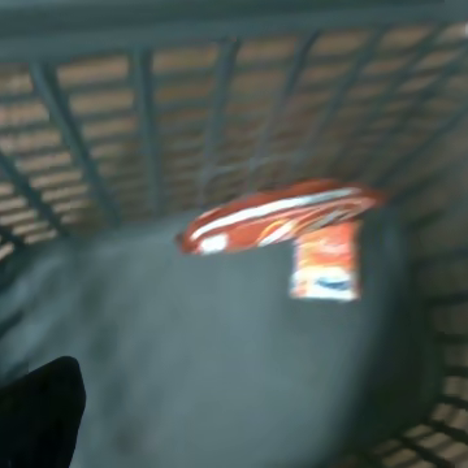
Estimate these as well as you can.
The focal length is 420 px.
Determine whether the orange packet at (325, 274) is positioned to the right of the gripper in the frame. yes
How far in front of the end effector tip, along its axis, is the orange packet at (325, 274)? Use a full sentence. Along where the gripper points, the separation between its tips and the orange packet at (325, 274) is 23.3 cm.
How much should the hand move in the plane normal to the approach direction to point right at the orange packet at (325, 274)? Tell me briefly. Go 3.7 cm right and 11.4 cm down.
